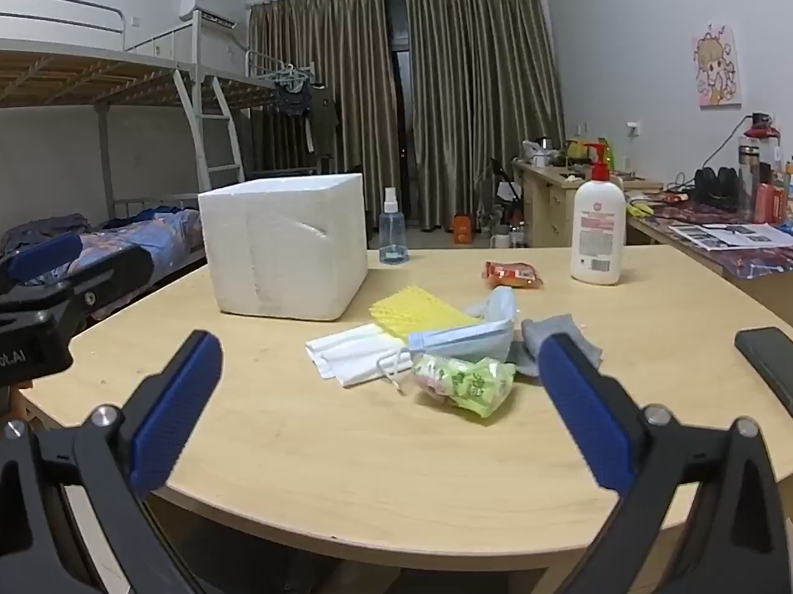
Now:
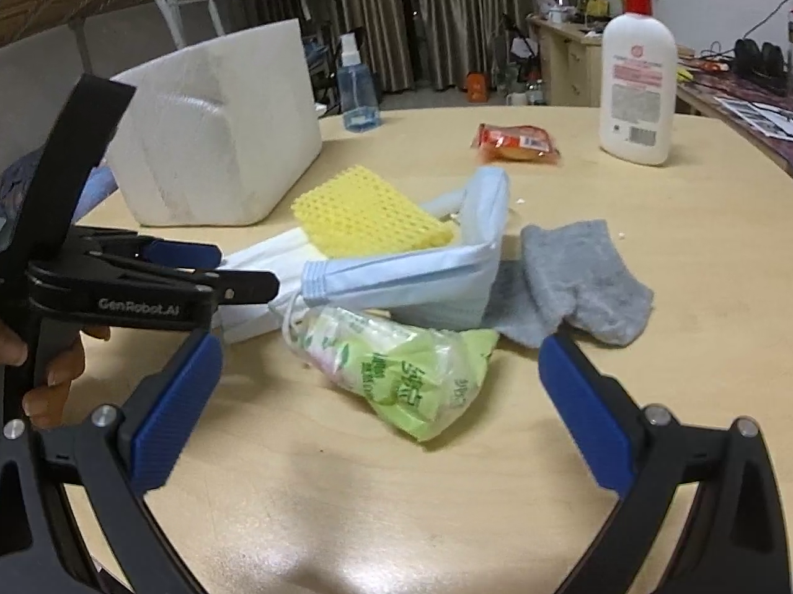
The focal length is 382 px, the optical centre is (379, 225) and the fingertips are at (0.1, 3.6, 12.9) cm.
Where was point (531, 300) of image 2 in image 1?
[529, 356]
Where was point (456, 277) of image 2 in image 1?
[494, 336]
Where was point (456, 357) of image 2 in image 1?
[500, 369]
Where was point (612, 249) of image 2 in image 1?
[577, 327]
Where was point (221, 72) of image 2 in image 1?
[331, 210]
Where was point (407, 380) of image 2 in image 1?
[476, 382]
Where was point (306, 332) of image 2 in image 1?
[415, 365]
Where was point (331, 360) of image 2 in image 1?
[433, 376]
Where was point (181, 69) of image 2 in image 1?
[303, 202]
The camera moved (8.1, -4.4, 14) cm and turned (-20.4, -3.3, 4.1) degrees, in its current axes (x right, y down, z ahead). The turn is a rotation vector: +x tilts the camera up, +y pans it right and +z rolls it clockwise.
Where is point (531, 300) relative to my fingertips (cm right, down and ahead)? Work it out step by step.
Same point in image 1: (529, 356)
Lens distortion: too large to triangulate
Estimated depth ≈ 18.9 cm
Right of the camera ≈ 8.1 cm
Down from the camera ≈ 4.0 cm
From the fingertips = (right, down, depth) − fingertips = (8.1, 4.0, 18.9) − (0.1, 3.6, 12.9) = (8.0, 0.4, 6.0) cm
If I closed now, would that point be between the fingertips? no
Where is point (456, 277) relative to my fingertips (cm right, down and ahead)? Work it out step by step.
Same point in image 1: (494, 336)
Lens distortion: too large to triangulate
Estimated depth ≈ 15.6 cm
Right of the camera = (x − centre x) × depth ÷ focal length = (456 − 379) × 15.6 ÷ 382 = 3.1 cm
Down from the camera = (y − centre y) × depth ÷ focal length = (277 − 225) × 15.6 ÷ 382 = 2.1 cm
From the fingertips = (right, down, depth) − fingertips = (3.1, 2.1, 15.6) − (0.1, 3.6, 12.9) = (3.0, -1.5, 2.7) cm
If I closed now, would that point be between the fingertips? no
